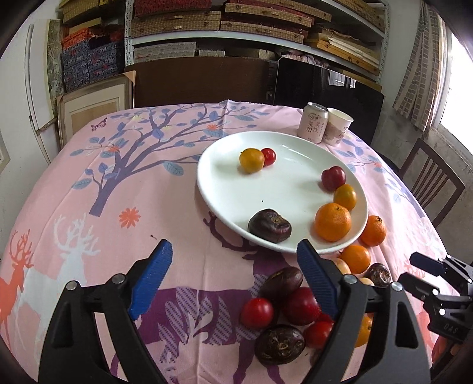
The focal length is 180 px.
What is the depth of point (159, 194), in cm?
24.0
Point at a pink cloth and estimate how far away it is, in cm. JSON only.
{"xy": [120, 190], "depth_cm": 23.8}
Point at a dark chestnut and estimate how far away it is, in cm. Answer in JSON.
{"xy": [266, 224], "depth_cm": 18.0}
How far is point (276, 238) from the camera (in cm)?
17.6
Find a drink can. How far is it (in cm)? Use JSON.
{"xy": [314, 119], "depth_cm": 36.0}
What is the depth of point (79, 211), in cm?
19.8
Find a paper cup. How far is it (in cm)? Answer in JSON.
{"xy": [339, 123], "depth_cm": 35.8}
